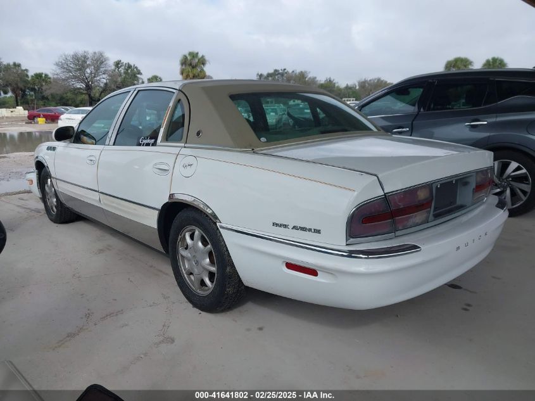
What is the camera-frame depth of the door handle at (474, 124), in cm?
453.5
